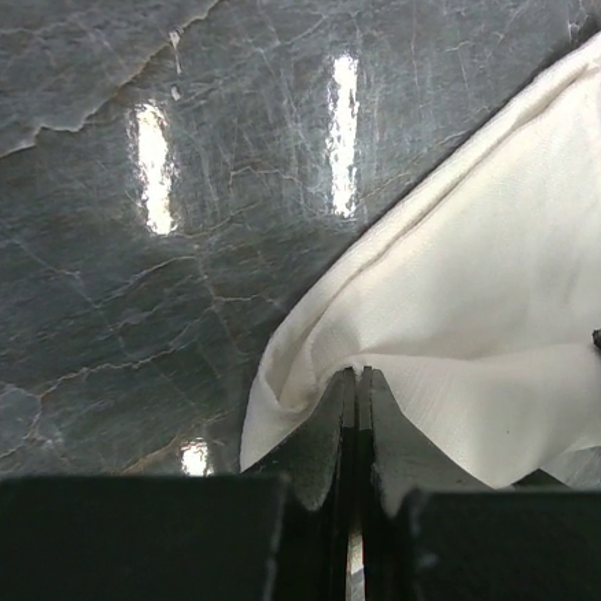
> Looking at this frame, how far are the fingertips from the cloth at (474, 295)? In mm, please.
58 millimeters
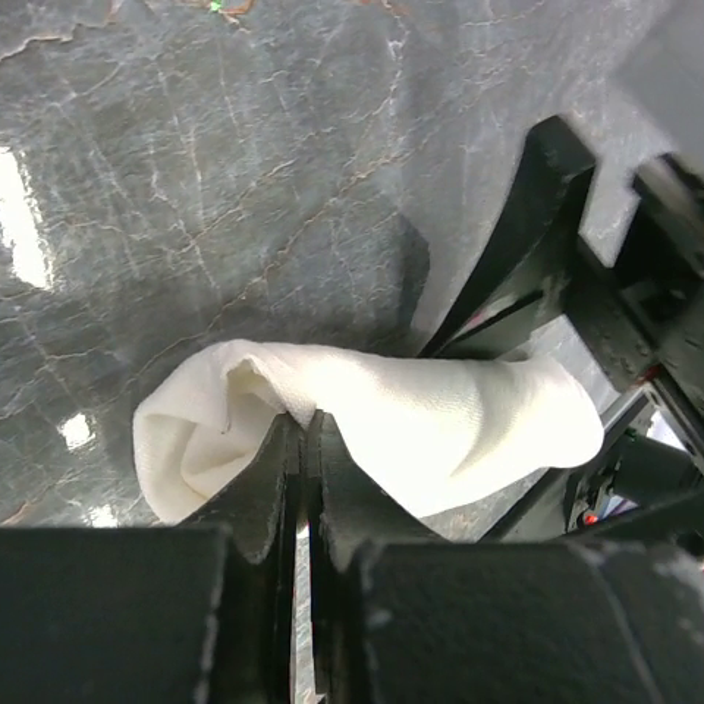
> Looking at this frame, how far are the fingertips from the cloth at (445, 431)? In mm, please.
59 millimeters
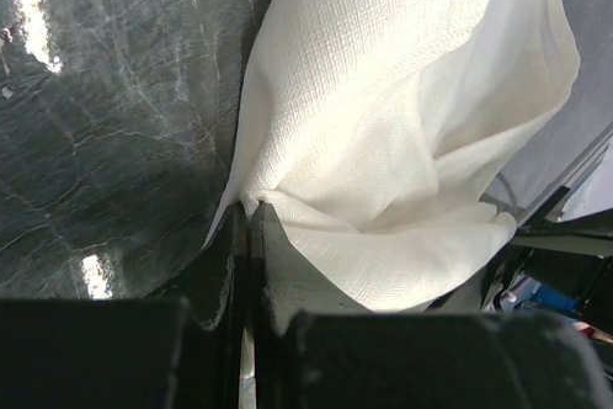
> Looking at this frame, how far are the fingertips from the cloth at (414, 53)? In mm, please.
67 millimeters
